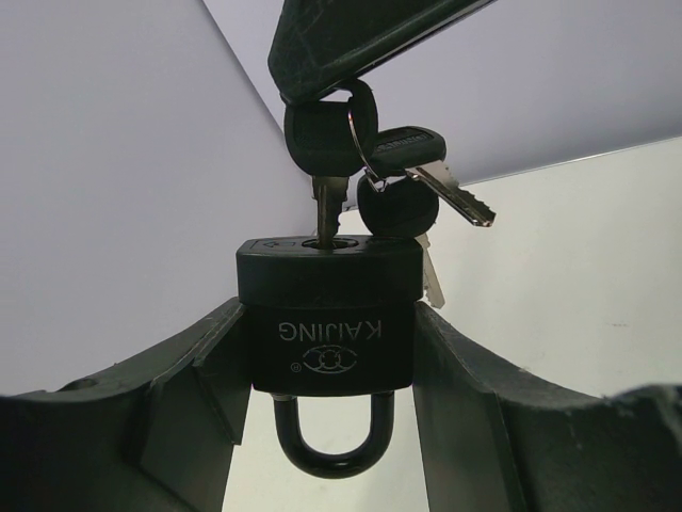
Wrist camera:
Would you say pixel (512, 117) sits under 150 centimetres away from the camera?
Yes
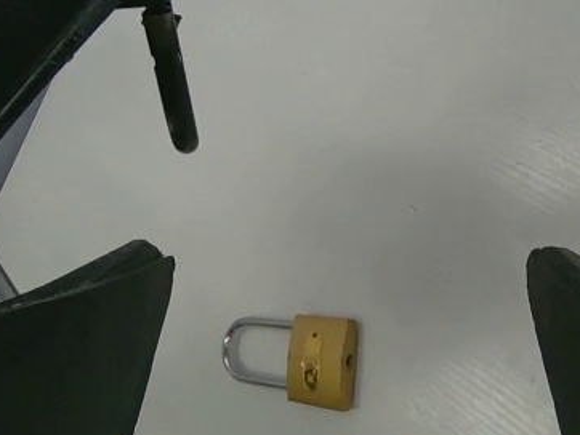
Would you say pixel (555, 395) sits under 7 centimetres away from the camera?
No
